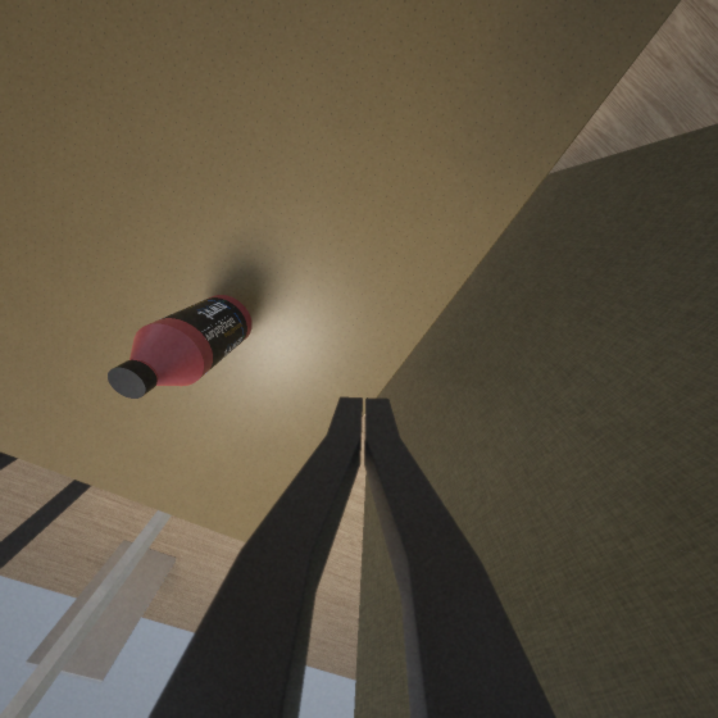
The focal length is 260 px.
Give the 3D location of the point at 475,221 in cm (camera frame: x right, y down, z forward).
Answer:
(12.6, -14.9, 28.5)

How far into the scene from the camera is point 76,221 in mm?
311

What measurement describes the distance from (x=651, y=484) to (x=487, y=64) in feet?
1.481

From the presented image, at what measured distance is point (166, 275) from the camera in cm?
33.4

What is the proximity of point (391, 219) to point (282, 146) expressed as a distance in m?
0.131

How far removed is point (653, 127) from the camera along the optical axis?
2.813 feet

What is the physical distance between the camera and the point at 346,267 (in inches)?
12.41

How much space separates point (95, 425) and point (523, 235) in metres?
1.129

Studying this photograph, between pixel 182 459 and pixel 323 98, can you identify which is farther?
pixel 182 459

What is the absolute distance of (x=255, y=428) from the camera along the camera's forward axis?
0.443 metres

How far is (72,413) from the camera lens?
454 millimetres

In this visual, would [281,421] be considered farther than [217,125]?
Yes

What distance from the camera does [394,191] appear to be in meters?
0.278

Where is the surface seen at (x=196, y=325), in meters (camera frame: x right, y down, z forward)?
(-0.162, -0.034, 0.263)

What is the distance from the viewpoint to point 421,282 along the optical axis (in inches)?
12.51

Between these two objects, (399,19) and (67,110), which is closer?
(399,19)

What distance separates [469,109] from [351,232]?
0.152 m
